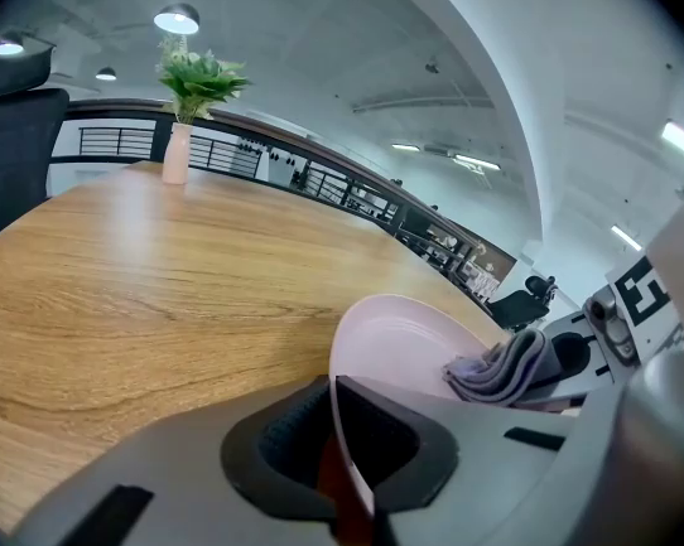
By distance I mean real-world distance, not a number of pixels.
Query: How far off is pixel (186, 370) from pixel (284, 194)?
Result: approx. 65.9 cm
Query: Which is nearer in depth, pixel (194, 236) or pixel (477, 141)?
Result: pixel (194, 236)
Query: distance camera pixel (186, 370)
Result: approx. 8.3 cm
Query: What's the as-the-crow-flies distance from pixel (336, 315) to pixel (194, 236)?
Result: approx. 19.6 cm
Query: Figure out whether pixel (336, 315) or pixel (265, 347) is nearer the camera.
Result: pixel (265, 347)
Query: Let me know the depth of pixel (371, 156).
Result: approx. 564.8 cm
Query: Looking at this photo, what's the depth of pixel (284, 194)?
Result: approx. 63.6 cm
